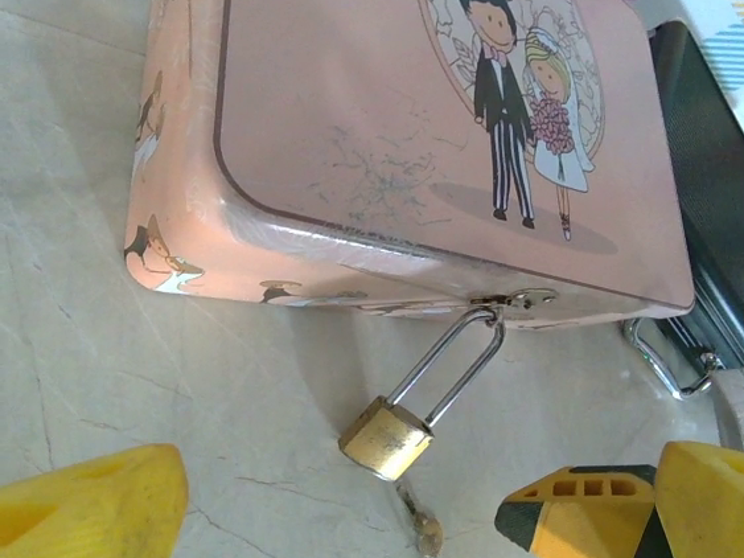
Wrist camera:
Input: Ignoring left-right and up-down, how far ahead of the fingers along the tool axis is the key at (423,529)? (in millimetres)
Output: ~86 mm.
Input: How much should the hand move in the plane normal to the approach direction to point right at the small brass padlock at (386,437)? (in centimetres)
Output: Left 1.2 cm, down 7.1 cm.
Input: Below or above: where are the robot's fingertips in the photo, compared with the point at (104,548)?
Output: Above.
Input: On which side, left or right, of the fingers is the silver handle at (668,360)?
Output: Right.
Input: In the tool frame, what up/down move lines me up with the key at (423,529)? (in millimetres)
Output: Down 126 mm.
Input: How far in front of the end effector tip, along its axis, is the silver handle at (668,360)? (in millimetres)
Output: ~271 mm.
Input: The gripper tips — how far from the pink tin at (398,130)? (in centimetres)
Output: ~9.3 cm.
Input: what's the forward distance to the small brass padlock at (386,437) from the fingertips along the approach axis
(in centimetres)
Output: ~8.4 cm.
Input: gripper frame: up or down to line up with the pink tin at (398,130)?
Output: Up.
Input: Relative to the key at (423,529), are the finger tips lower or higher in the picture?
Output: Higher.
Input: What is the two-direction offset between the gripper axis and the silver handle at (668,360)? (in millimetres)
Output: Right 201 mm, down 169 mm.
